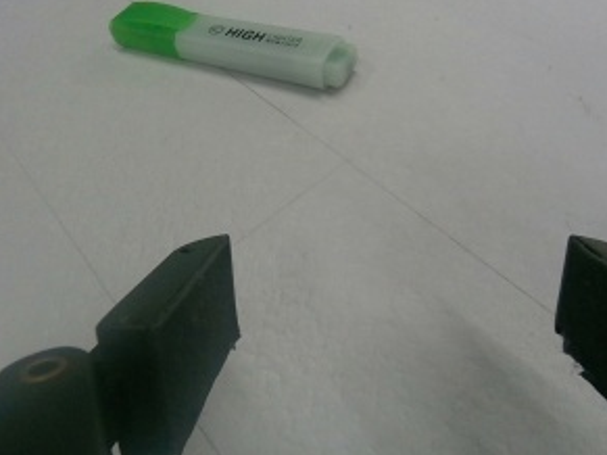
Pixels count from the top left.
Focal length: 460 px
the green highlighter est. width (metres) = 0.022
depth at the green highlighter (metres) = 0.188
